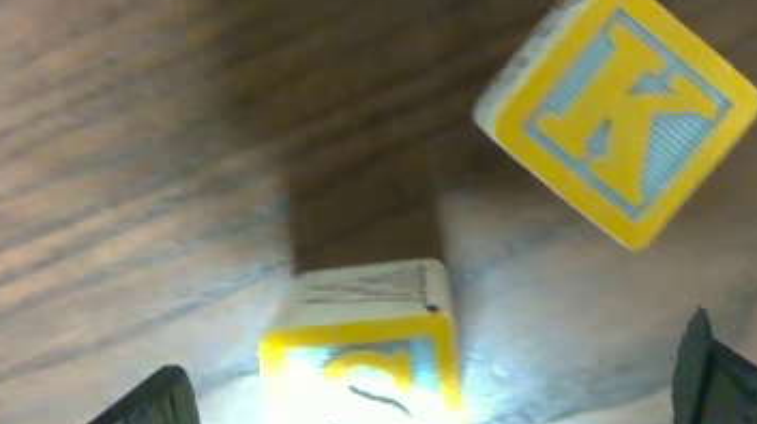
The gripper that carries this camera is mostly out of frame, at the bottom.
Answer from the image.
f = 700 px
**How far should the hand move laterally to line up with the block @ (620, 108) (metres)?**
Just about 0.029 metres to the right.

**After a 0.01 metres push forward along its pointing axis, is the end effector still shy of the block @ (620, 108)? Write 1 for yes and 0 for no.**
1

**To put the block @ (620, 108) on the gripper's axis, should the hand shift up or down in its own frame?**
You'd move up.

